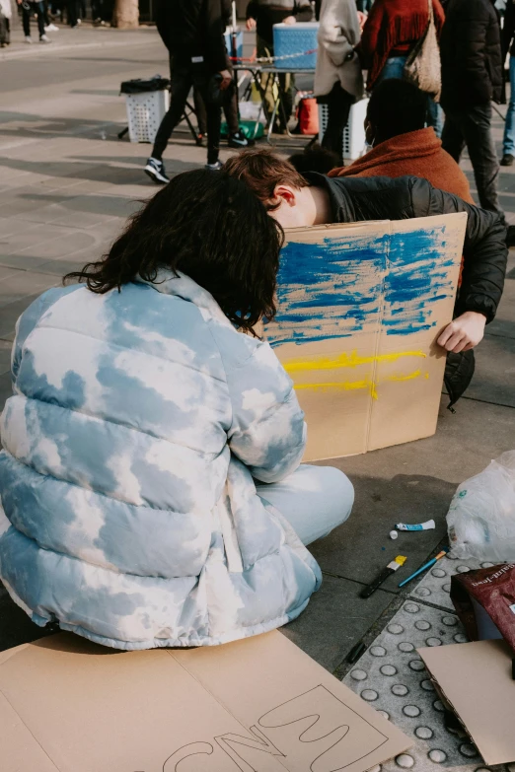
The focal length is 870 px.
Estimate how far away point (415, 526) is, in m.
2.58
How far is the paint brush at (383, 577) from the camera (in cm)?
237.1
